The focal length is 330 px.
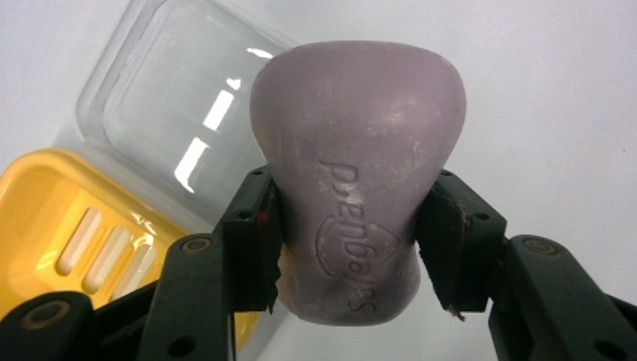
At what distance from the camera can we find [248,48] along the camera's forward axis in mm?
167

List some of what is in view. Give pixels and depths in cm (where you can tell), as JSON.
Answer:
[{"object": "clear plastic lid", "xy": [173, 113]}, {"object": "yellow soap dish", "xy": [68, 232], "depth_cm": 17.1}, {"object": "purple soap bar", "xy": [361, 181]}]

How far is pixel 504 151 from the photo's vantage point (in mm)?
164

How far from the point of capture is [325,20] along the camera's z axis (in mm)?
164

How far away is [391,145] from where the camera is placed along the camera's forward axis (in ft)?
0.216

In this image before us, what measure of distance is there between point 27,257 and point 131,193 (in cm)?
7.8

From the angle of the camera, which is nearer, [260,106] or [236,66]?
[260,106]

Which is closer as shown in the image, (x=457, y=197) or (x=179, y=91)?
(x=457, y=197)

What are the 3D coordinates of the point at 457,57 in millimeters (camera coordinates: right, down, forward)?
(69, -61, 162)

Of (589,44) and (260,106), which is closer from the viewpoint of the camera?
(260,106)

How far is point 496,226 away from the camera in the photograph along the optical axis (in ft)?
0.223

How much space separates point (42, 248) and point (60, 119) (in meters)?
0.070

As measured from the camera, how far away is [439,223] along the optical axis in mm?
80

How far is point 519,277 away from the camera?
62 mm

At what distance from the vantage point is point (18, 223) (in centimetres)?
15.6

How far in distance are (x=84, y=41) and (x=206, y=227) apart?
118mm

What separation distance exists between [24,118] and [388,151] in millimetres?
209

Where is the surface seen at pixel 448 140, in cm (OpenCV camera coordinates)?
(2.8, -0.9, 7.1)
